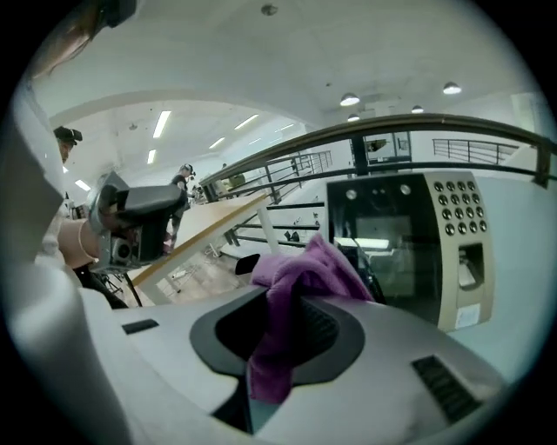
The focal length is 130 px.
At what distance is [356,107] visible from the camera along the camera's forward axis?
345.4 centimetres

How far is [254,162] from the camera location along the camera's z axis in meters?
0.865

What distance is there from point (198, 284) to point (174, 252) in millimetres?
1209

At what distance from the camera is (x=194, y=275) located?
1444 millimetres

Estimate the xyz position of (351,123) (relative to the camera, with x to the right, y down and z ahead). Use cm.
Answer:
(32.4, -44.3, 48.0)

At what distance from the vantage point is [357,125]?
46.6 cm

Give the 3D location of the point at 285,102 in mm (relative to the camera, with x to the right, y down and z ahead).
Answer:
(122, -2636, 2368)

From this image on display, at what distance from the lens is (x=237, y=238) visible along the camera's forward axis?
1501mm

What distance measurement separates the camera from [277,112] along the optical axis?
93.50 inches

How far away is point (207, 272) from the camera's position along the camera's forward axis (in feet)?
4.667

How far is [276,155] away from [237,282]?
1150 mm

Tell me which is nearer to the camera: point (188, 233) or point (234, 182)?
point (188, 233)

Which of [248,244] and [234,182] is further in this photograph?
[234,182]

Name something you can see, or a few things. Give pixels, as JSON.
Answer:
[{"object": "cloth", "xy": [300, 279]}]

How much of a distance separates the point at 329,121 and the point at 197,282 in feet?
20.570

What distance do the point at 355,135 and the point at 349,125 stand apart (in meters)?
0.053

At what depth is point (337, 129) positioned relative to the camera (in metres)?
0.523
